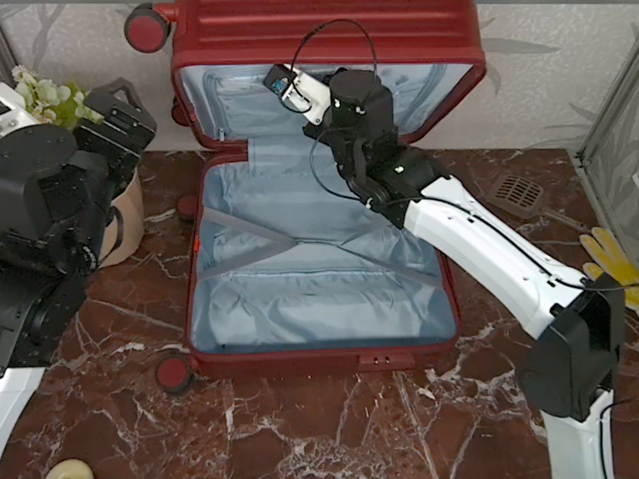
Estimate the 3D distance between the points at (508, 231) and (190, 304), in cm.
50.3
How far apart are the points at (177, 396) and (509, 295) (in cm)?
56.7
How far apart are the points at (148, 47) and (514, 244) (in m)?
0.511
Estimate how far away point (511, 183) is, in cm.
116.0
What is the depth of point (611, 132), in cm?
118.4
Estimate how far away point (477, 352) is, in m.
0.945
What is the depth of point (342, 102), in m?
0.600
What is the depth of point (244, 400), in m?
0.888
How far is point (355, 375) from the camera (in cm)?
91.2
